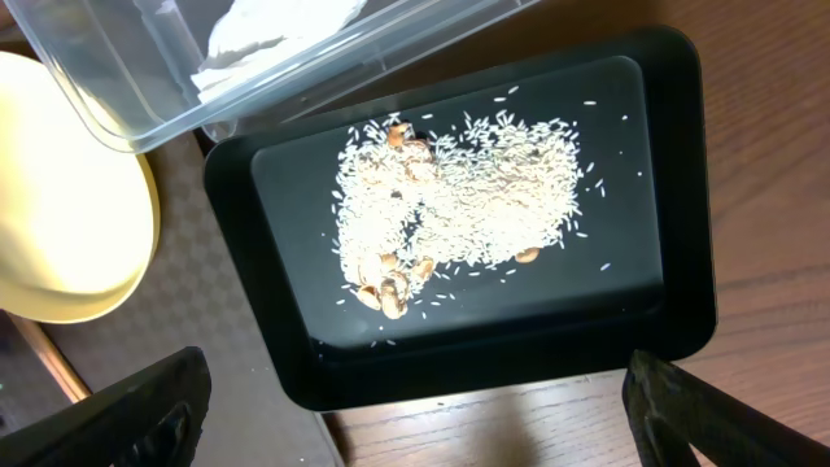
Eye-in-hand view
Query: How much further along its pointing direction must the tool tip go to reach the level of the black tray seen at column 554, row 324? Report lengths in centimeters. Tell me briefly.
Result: The black tray: 17 cm.
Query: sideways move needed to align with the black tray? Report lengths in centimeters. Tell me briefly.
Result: For the black tray: 10 cm right.
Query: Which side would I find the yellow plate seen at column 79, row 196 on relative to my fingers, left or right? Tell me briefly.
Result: left
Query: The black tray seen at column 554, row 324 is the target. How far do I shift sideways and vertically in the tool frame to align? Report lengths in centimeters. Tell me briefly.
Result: Go 10 cm right and 11 cm down.
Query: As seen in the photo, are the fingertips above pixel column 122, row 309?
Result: No.
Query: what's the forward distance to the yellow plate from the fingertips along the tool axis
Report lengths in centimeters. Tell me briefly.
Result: About 21 cm, forward only.
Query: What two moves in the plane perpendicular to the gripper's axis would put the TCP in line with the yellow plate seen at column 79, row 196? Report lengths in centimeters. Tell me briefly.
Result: Move 24 cm left and 3 cm down.
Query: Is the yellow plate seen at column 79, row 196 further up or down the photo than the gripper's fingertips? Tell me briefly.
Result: The yellow plate seen at column 79, row 196 is further up in the photo.
